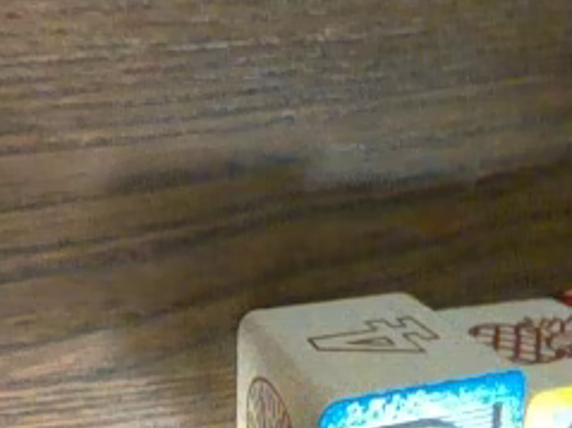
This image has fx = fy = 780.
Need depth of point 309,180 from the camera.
About 11.8 centimetres
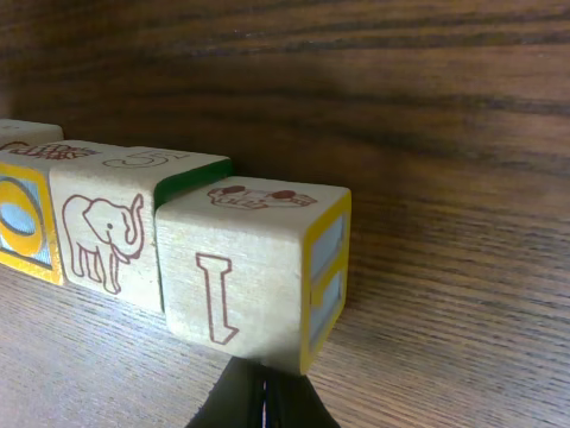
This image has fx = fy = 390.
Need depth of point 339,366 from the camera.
About 10.4 centimetres
